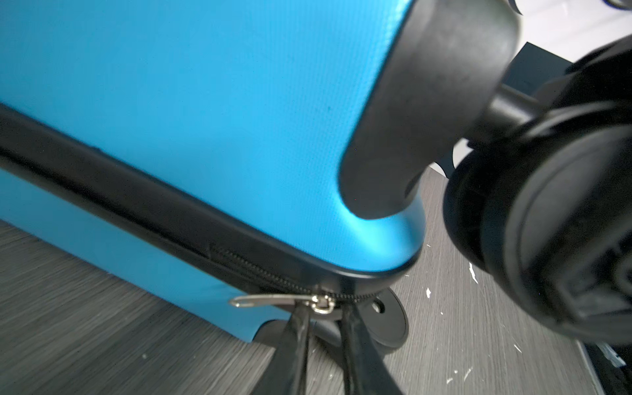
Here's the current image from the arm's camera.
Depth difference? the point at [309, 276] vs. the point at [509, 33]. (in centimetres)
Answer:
Depth difference is 3.5 cm.
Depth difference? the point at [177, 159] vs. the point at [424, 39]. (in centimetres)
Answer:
Depth difference is 2.4 cm.
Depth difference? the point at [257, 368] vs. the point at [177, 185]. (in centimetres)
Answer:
Depth difference is 7.6 cm.
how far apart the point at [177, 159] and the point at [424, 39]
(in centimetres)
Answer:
It comes to 7.8 cm.
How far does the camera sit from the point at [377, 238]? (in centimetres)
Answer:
About 7.8 cm.
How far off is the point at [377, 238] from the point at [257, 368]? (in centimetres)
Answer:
That's roughly 14.2 cm.
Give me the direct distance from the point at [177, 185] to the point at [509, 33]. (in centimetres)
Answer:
My estimate is 10.3 cm.
